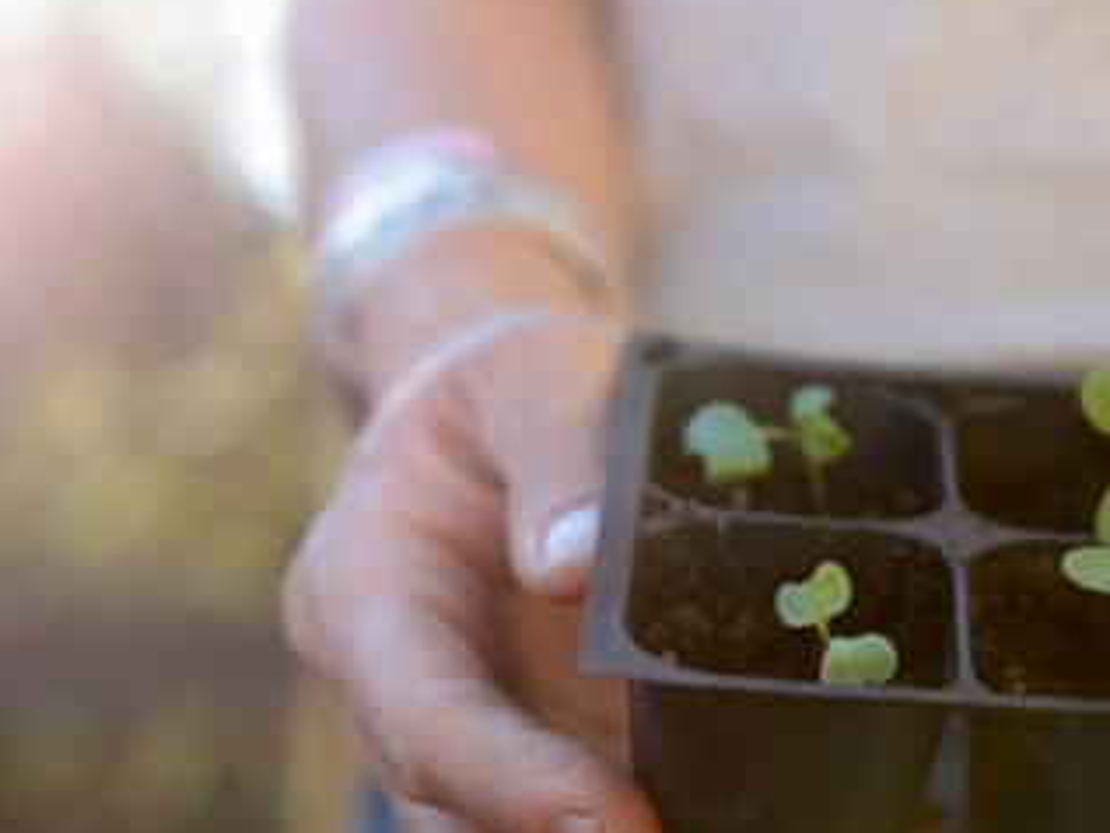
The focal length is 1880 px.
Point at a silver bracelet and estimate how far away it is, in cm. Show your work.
Position in the image: (421, 211)
Endpoints: (316, 278), (555, 187)
Size in pixels = √((555 − 316)² + (278 − 187)²) = 256 px
True size ≈ 5.6 cm
Depth = focal length × true size ÷ size in pixels = 1880 × 5.6 ÷ 256 = 41.1 cm
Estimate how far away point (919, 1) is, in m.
0.444
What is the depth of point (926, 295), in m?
0.456
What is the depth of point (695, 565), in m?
0.293
